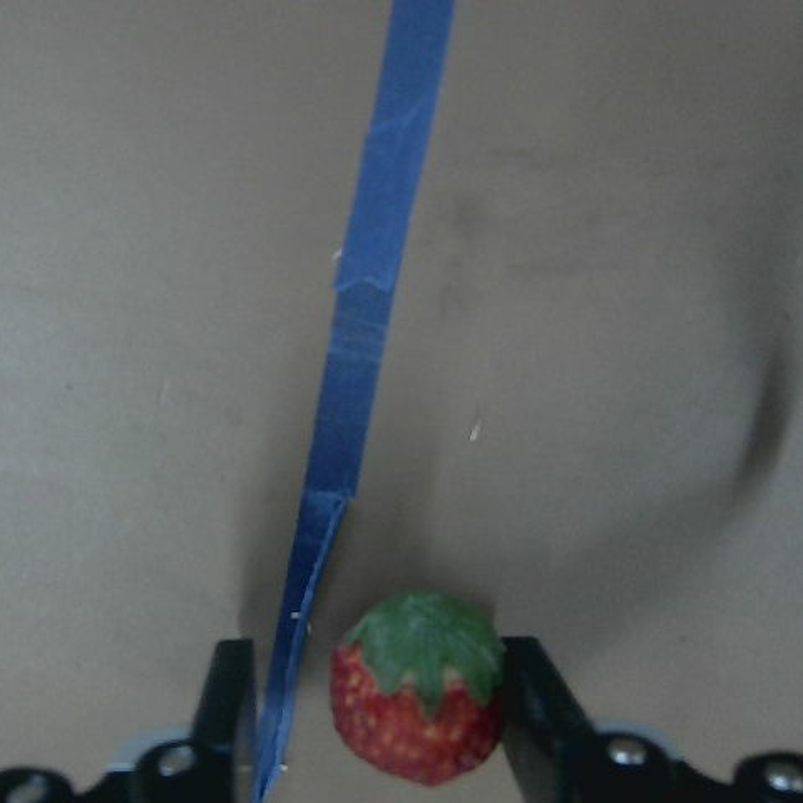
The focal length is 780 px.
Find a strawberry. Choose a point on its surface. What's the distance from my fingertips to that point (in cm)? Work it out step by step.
Where the fingertips would meet: at (375, 683), depth ≈ 16.0 cm
Strawberry: at (417, 676), depth ≈ 13.3 cm
Forward = object depth − fingertip depth = 13.3 − 16.0 = -2.7 cm
Right of the fingertips ≈ 0.5 cm
Down from the fingertips ≈ -1.1 cm
Total distance = √(forward² + right² + down²) = √((-2.7)² + 0.5² + (-1.1)²) = 3.0 cm
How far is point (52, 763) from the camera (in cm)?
16.5
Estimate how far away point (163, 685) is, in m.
0.160
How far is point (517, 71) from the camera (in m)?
0.129
